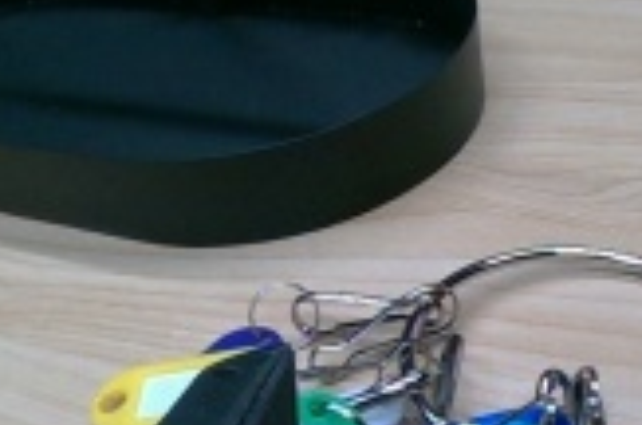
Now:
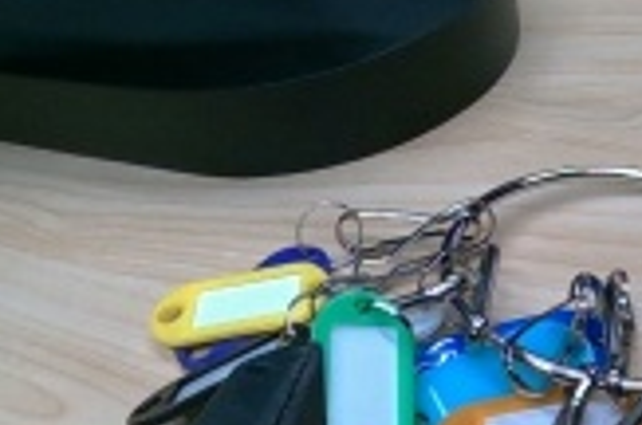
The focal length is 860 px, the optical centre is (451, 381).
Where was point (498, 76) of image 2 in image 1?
[463, 144]
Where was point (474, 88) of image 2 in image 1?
[439, 156]
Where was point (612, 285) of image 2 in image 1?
[581, 382]
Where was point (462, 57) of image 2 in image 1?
[429, 123]
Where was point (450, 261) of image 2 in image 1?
[411, 352]
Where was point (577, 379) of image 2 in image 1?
out of view
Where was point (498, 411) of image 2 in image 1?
out of view
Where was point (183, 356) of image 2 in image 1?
out of view
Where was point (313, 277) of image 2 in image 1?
hidden
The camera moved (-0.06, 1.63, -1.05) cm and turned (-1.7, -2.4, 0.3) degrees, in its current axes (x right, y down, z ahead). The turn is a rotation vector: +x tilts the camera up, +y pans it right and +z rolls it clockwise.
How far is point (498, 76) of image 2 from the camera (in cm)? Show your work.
Same point in image 1: (463, 144)
Lens distortion: small
With the camera's turn undone = (463, 144) rotated by (1.7, 2.4, -0.3) degrees = (498, 116)
Shift in y = 116 - 76 = 40 px
Pixels from centre = 116 - 381 = -265 px
Depth = (focal length * move down - pixels from centre * move ahead) / shift = (860 * 1.63 - (-265) * (-1.05)) / 40 = (1401.8 - 278.25) / 40 = 1123.55 / 40 = 28.1 cm
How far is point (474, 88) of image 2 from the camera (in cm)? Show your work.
Same point in image 1: (439, 156)
Lens distortion: small
With the camera's turn undone = (439, 156) rotated by (1.7, 2.4, -0.3) degrees = (474, 128)
Shift in y = 128 - 88 = 40 px
Pixels from centre = 128 - 381 = -253 px
Depth = (focal length * move down - pixels from centre * move ahead) / shift = (860 * 1.63 - (-253) * (-1.05)) / 40 = (1401.8 - 265.65) / 40 = 1136.15 / 40 = 28.4 cm
